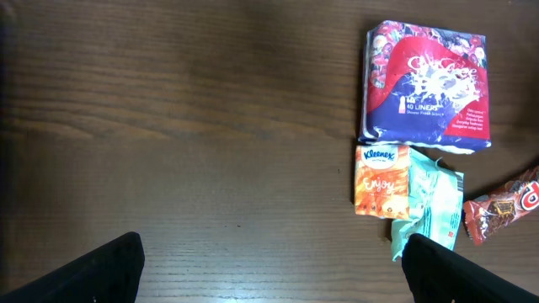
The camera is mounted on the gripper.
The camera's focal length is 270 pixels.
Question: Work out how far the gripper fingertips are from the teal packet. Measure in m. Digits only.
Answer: 0.258

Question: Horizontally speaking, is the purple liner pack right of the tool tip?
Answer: Yes

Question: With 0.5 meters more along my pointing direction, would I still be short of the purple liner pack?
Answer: No

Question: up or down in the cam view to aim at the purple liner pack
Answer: up

